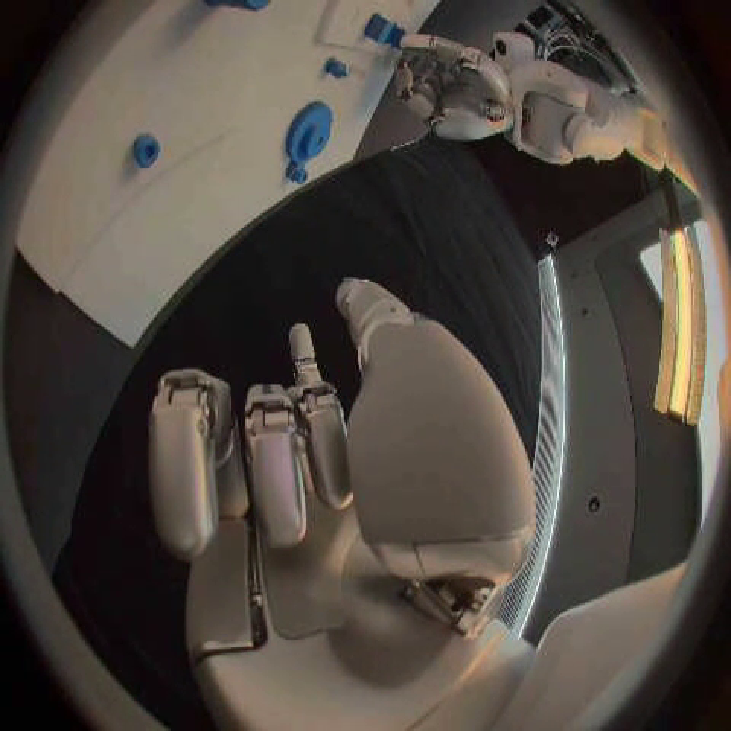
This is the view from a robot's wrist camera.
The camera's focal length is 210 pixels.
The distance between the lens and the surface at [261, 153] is 5.5 in.
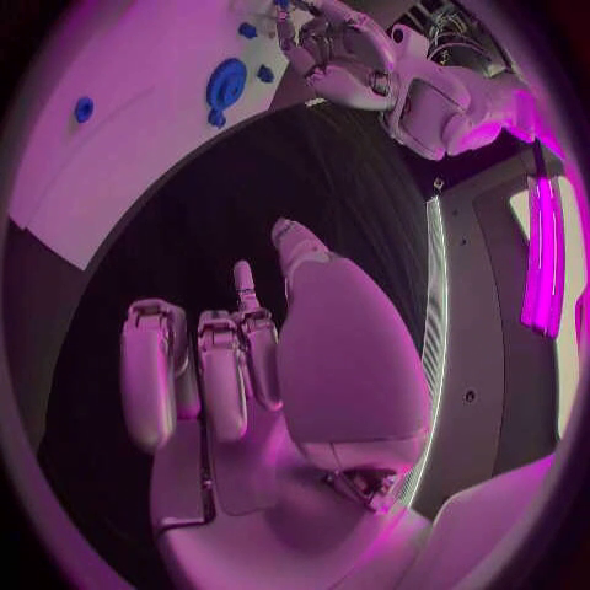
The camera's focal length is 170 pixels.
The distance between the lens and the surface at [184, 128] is 5.6 in.
